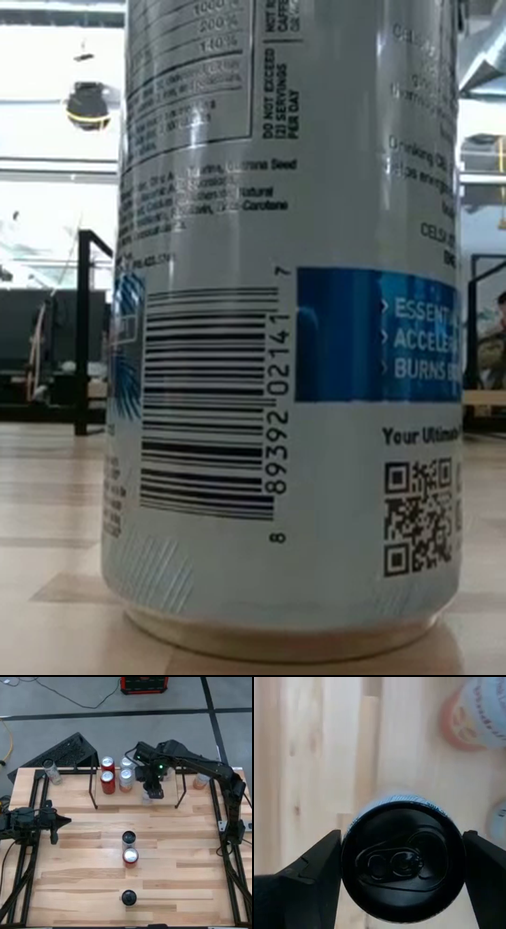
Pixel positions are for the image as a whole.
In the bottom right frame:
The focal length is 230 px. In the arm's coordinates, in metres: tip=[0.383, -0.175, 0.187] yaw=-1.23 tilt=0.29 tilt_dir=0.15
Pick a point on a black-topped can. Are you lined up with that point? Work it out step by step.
Black-topped can: pixel (402, 860)
Going straight down, the gripper lands at: (404, 843)
Offset right in the picture ≈ -0.003 m
Offset up in the picture ≈ -0.003 m
Picture right, in the arm's axes = (cos(yaw), sin(yaw)) = (cos(-1.23), sin(-1.23)) = (0.334, -0.942)
Picture up, in the arm's axes = (-sin(yaw), cos(yaw)) = (0.942, 0.334)
Move = offset right · picture right + offset up · picture up = -0.003 · (0.334, -0.942) + (-0.003) · (0.942, 0.334) = (-0.004, 0.002) m
New position = tip + move = (0.383, -0.175) + (-0.004, 0.002) = (0.379, -0.173) m
Distance to move = √((-0.004)² + 0.002²) = 0.004 m
Lined up (within 0.02 m)? 0.004 < 0.02, so yes
